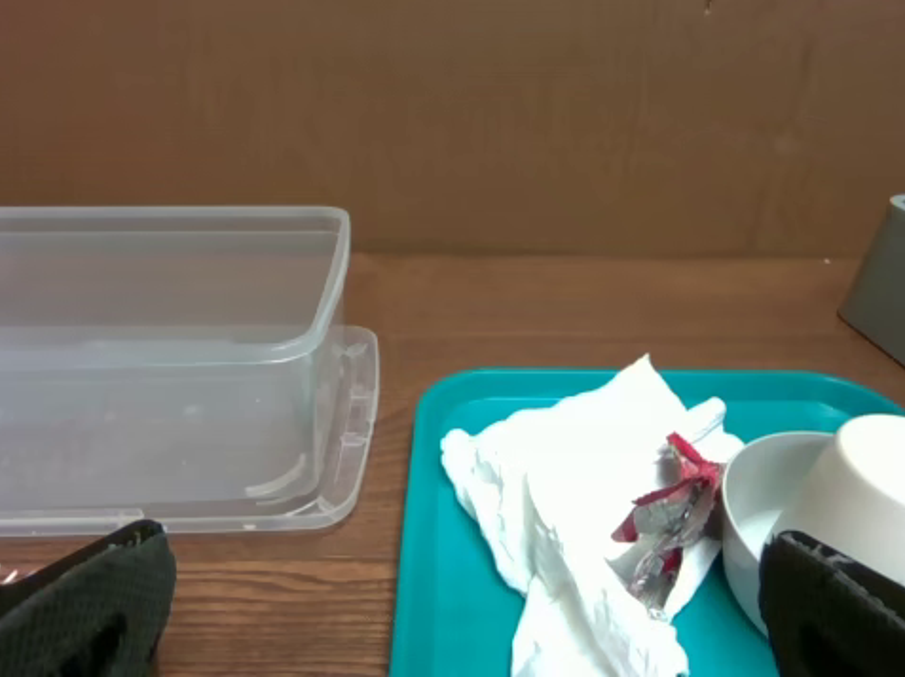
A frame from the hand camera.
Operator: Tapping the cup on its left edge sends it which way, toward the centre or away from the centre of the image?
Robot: away from the centre
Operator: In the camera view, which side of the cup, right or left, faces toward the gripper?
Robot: left
